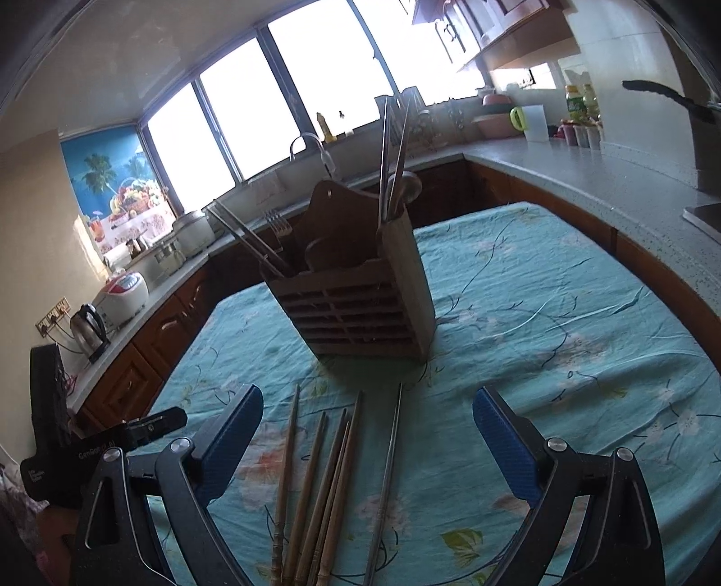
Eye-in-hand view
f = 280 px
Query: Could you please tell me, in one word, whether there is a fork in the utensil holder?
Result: Yes
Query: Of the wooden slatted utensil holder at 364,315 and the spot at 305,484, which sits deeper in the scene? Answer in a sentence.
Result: Of the wooden slatted utensil holder at 364,315 and the spot at 305,484, the camera is farther from the wooden slatted utensil holder at 364,315.
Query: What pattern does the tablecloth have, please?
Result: Flowers, leaves and thin branches
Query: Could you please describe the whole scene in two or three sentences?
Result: This is a kitchen with a cloth-covered table in the foreground, holding a wooden utensil holder and several loose chopsticks. Behind it, a counter with wooden cabinets below runs around the room under bright windows, with a kettle and other kitchen items on it. Dark gripper jaws are visible at the bottom of the view.
